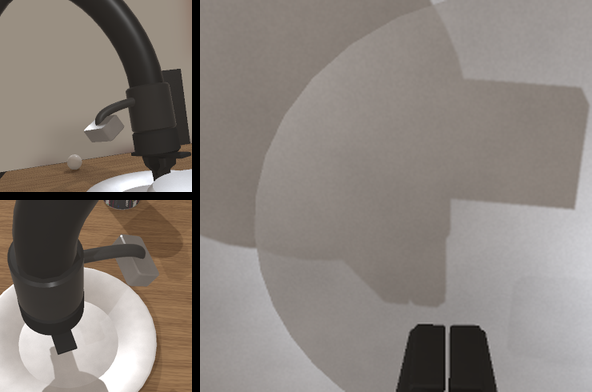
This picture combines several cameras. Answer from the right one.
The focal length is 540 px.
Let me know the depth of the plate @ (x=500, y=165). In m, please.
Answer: 0.124 m
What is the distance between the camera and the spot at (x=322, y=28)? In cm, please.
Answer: 11.6 cm
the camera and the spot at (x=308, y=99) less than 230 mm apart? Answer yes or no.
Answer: yes
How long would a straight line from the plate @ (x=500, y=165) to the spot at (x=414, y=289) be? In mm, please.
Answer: 42 mm
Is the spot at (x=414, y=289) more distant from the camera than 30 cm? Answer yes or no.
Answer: no
